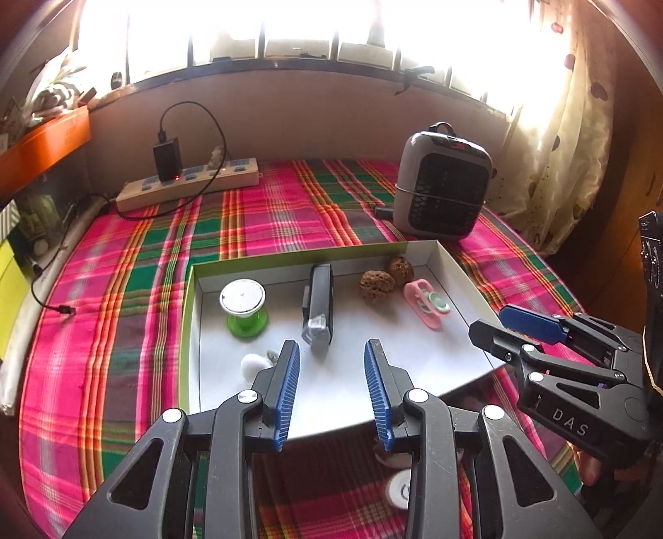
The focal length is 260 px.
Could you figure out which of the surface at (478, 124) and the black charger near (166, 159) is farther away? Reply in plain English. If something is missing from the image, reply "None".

It would be the surface at (478, 124).

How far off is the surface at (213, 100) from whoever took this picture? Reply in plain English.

Estimated at 14 inches.

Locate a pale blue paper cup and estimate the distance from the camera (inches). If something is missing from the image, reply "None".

None

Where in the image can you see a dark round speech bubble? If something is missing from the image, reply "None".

None

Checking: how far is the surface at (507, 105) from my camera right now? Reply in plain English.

Its depth is about 19 inches.

